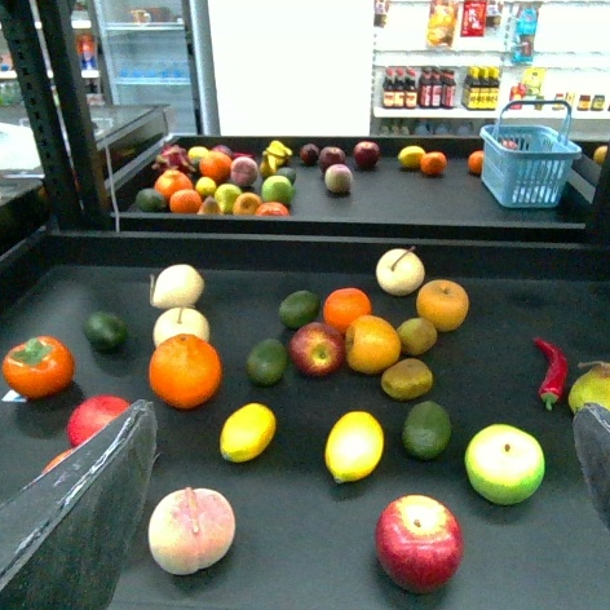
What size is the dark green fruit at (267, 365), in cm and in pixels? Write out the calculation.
Real span ≈ 6.9 cm
Endpoints: (267, 339), (267, 385)
Span in the image = 385 − 339 = 46 px
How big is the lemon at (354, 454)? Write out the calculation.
Real span ≈ 8.1 cm
Endpoints: (354, 411), (354, 480)
Span in the image = 480 − 411 = 69 px
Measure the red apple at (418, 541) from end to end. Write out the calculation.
Real span ≈ 8.1 cm
Endpoints: (387, 573), (449, 512)
Span in the image = √((449 − 387)² + (573 − 512)²) = 87 px
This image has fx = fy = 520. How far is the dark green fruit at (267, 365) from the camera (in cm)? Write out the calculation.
Depth = focal length × real span ÷ span in the image = 520 × 6.9 ÷ 46 = 78.0 cm
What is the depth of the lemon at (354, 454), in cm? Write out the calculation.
Depth = focal length × real span ÷ span in the image = 520 × 8.1 ÷ 69 = 61.0 cm
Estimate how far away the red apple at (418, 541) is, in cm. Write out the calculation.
Depth = focal length × real span ÷ span in the image = 520 × 8.1 ÷ 87 = 48.4 cm
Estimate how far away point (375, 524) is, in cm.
55.4
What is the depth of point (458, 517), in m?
0.56
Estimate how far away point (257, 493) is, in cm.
58.8
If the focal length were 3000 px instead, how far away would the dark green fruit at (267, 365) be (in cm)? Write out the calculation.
Depth = focal length × real span ÷ span in the image = 3000 × 6.9 ÷ 46 = 450.0 cm
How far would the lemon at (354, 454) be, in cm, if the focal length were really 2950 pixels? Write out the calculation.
Depth = focal length × real span ÷ span in the image = 2950 × 8.1 ÷ 69 = 346.3 cm
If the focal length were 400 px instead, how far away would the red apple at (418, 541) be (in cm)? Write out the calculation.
Depth = focal length × real span ÷ span in the image = 400 × 8.1 ÷ 87 = 37.2 cm
